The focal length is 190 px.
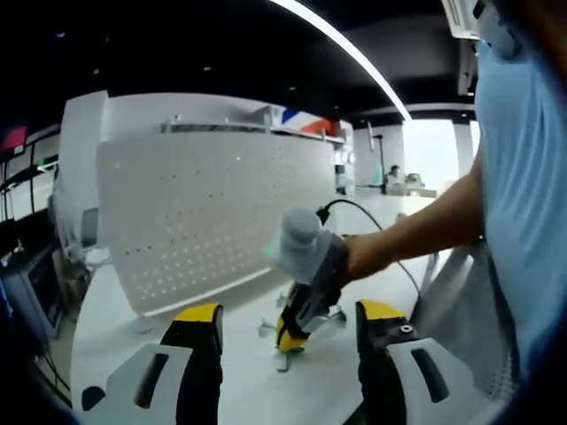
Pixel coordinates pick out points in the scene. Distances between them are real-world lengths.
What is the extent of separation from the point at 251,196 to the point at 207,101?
2937 millimetres

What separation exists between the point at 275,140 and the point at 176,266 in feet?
1.307

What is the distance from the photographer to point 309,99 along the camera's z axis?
3.292m

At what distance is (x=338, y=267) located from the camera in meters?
0.195

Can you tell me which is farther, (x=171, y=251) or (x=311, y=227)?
(x=171, y=251)

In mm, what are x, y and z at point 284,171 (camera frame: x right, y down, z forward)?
(-4, -127, 518)

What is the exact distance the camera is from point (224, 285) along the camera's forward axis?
42.6 cm

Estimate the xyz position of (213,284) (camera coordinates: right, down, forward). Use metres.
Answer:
(-0.174, 0.162, 0.403)

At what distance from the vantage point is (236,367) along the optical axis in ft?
0.678

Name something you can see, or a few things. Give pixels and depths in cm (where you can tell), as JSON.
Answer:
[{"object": "small teal metal hook", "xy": [285, 358], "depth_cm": 22.5}, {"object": "smooth white counter", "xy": [239, 381]}]

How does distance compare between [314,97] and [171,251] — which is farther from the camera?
[314,97]

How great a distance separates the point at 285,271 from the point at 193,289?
298 mm

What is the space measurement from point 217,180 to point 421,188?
12.515 ft

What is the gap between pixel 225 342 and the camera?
258 millimetres

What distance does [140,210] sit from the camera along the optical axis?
279mm

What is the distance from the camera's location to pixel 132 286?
0.269 metres

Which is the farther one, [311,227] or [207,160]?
[207,160]

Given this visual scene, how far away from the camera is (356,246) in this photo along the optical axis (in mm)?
201
